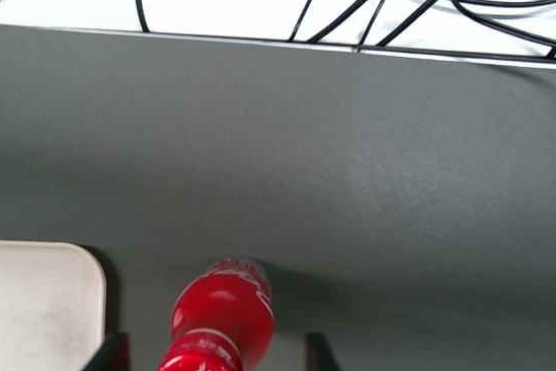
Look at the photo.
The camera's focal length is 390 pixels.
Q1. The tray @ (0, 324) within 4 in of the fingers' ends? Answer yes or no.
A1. No.

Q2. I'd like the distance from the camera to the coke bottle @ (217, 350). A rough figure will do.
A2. Somewhere near 5 in.

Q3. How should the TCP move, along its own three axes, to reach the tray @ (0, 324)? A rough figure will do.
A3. Move 7 in left, 2 in down and 6 in forward.

